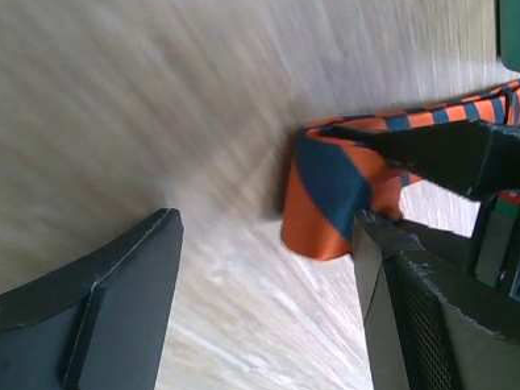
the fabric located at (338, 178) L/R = Right.
